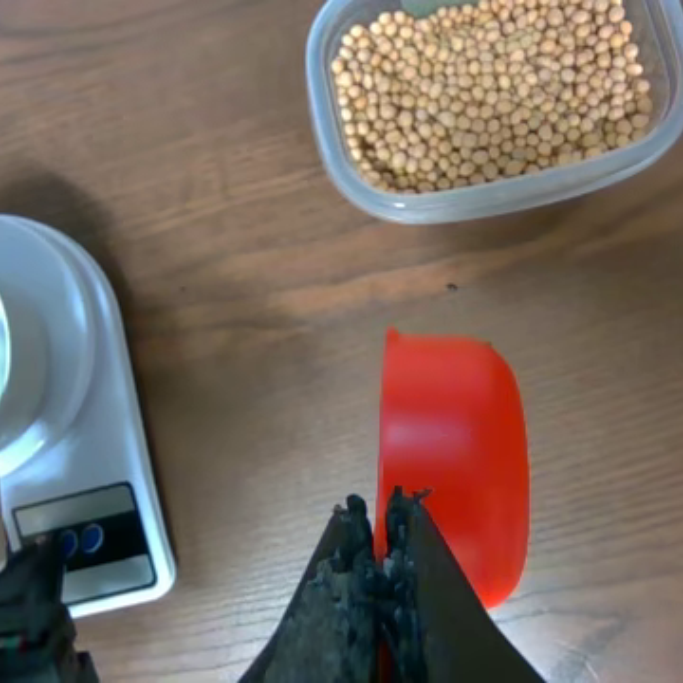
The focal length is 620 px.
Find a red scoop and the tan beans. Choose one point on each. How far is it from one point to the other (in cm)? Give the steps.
Red scoop: pixel (456, 465), depth ~ 10.7 cm
Tan beans: pixel (492, 86), depth ~ 27.9 cm
Offset across the image ~ 14.3 cm
Depth offset = 27.9 - 10.7 = 17.2 cm
Distance = sqrt(offset across the image**2 + depth offset**2) = sqrt(14.3**2 + 17.2**2) = 22.4 cm
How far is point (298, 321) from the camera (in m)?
0.331
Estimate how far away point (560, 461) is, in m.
0.307
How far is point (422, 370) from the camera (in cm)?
11.9
